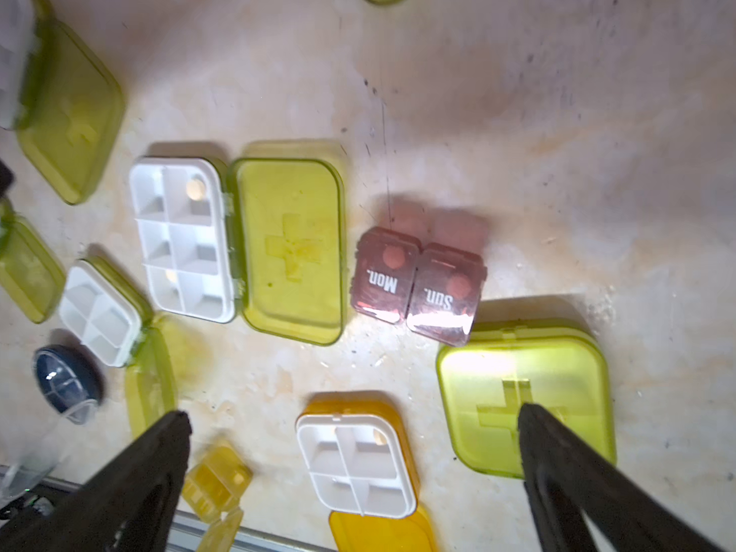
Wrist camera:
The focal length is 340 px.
The closed green pillbox at x=524, y=392 is positioned to the gripper's right.
Projected onto the approach axis, the distance from the fingertips to the closed green pillbox at x=524, y=392 comes to 5cm.
Distance from the fingertips to the open orange-yellow pillbox at x=355, y=465: 13cm.
